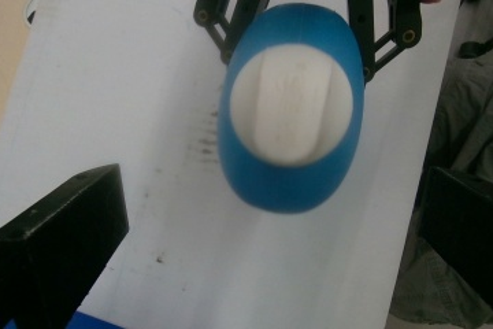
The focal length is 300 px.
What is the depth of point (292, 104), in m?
0.077
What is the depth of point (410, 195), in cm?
33.0
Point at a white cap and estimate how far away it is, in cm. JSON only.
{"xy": [292, 103], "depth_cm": 7.7}
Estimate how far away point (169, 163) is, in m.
0.350
